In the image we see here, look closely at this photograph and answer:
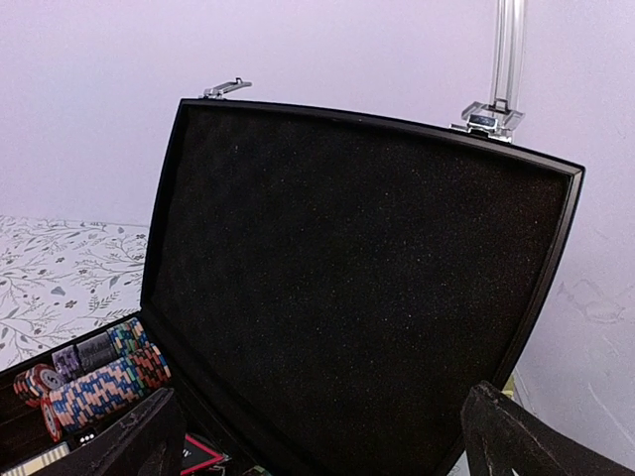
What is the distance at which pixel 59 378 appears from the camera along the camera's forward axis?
20.9 centimetres

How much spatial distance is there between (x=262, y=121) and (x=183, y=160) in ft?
0.329

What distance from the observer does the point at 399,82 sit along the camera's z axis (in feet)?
1.377

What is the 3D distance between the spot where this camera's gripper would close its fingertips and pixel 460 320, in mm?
71

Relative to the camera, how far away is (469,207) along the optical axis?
0.422ft

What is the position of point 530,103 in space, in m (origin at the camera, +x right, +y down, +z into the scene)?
(0.260, -0.163, 0.338)

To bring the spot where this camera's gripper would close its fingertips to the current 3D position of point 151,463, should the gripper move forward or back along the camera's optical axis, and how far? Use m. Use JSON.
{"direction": "back", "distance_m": 0.019}

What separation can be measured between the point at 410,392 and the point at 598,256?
219 mm

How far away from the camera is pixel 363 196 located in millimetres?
161

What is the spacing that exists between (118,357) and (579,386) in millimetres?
403

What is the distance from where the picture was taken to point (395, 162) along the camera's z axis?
0.493ft

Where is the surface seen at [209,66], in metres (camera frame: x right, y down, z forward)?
(-0.159, -0.246, 0.433)

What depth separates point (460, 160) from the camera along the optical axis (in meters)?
0.130

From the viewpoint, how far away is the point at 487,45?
0.378 meters

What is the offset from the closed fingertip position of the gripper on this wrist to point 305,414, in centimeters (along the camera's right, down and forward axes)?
(-1.0, 5.2, 8.6)

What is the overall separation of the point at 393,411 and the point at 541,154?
13.2cm

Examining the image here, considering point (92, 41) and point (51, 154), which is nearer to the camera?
point (92, 41)

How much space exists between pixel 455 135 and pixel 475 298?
6.8 centimetres

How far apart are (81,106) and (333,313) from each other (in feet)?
1.924

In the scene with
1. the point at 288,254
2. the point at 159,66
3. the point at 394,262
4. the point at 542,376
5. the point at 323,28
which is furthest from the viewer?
the point at 159,66

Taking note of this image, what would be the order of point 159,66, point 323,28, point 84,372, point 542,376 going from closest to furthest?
point 84,372
point 542,376
point 323,28
point 159,66

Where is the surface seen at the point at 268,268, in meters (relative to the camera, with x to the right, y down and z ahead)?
(-0.031, 0.019, 0.202)

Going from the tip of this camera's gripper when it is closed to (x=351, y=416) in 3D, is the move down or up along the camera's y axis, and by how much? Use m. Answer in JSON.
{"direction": "down", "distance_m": 0.043}

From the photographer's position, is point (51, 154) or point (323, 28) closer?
point (323, 28)

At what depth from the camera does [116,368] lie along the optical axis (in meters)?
0.217

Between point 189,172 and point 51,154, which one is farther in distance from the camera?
point 51,154

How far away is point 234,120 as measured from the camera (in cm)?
22.6
